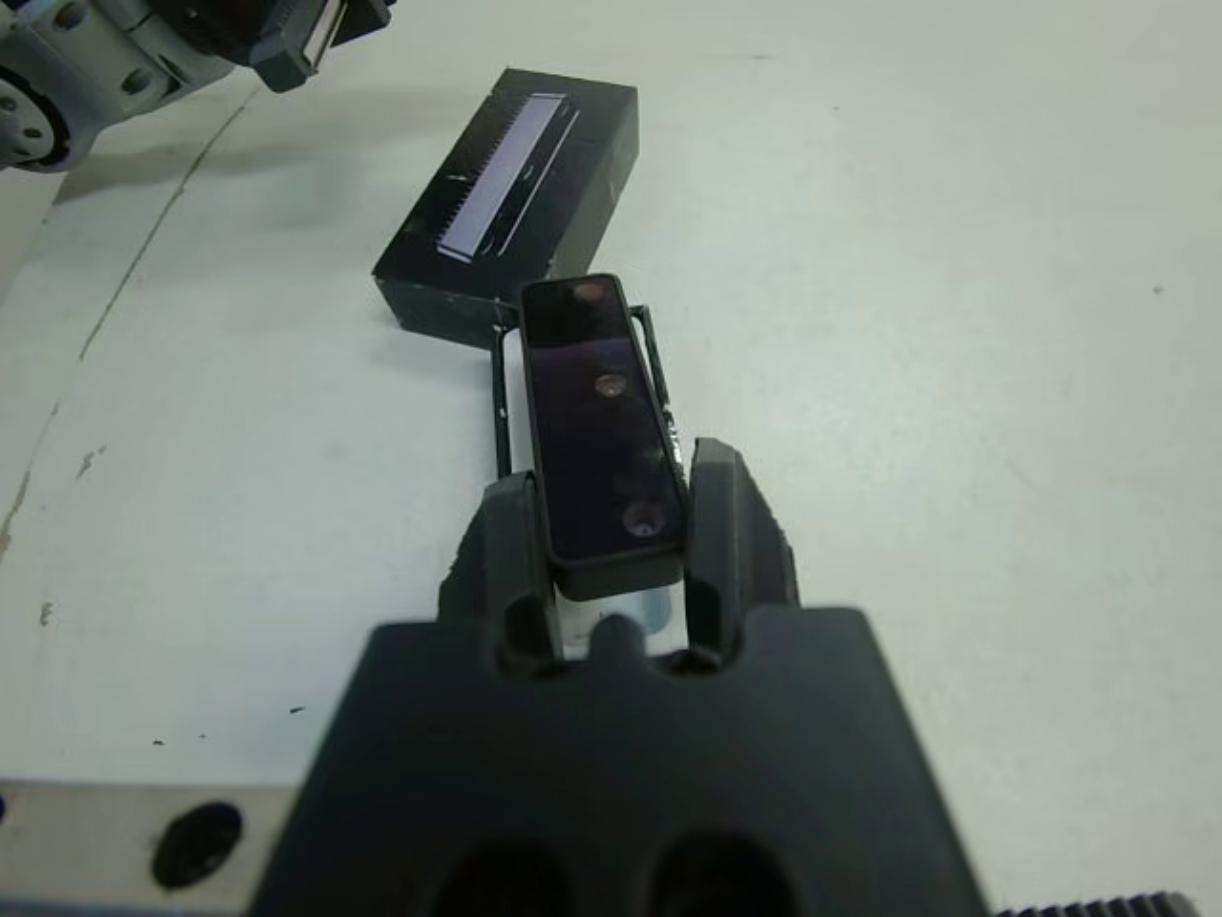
### To grasp the box at (516,209), what opening width is needed in cm? Answer in JSON.
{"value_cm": 5.9}

